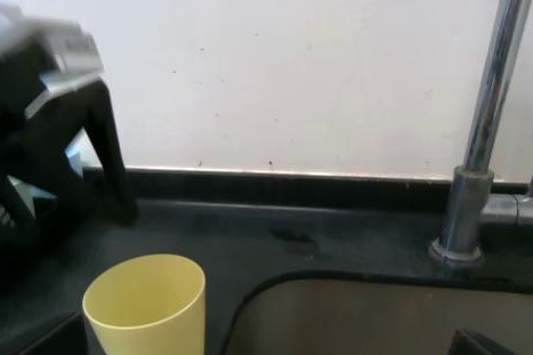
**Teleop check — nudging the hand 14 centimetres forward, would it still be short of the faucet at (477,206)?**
Yes.

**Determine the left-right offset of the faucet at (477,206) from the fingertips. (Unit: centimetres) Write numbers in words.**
Twenty centimetres right.

